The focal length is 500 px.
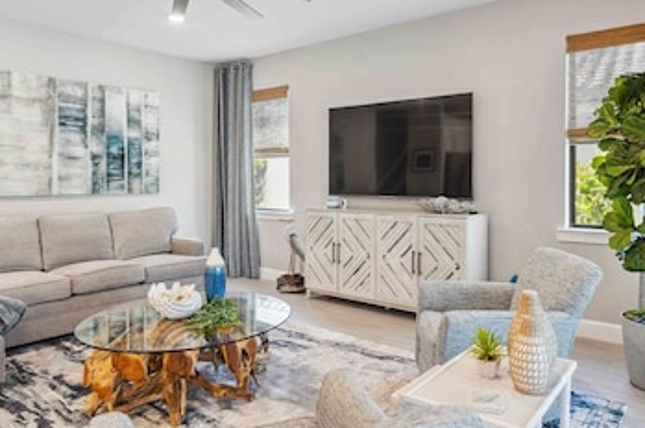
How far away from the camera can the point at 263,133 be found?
597cm

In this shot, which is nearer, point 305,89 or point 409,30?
point 409,30

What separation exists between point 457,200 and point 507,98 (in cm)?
94

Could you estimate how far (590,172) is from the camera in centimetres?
363

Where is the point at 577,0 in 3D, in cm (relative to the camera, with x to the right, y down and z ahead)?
(191, -160, 350)

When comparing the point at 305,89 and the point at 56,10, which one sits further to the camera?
the point at 305,89

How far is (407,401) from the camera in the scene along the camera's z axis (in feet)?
5.44

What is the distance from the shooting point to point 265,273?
6.06m

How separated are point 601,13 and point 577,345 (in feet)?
7.92

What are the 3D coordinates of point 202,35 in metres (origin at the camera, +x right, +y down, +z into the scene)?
(-1.18, -1.80, 5.01)

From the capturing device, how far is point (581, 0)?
3482mm

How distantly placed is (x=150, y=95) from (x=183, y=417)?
3.94m

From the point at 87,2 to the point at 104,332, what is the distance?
280cm

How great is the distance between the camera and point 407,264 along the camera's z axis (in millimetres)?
4276

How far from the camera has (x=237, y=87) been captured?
596 cm

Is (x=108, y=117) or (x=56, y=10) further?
(x=108, y=117)

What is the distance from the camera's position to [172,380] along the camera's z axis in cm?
271

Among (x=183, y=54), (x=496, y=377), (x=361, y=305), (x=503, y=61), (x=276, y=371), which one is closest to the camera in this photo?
(x=496, y=377)

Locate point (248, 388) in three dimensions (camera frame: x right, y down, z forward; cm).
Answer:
(-40, 97, 297)

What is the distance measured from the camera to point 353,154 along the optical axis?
4.97 metres

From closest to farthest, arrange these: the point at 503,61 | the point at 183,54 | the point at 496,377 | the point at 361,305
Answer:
the point at 496,377 → the point at 503,61 → the point at 361,305 → the point at 183,54

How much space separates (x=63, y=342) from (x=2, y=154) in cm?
187

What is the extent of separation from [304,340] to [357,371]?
68 cm
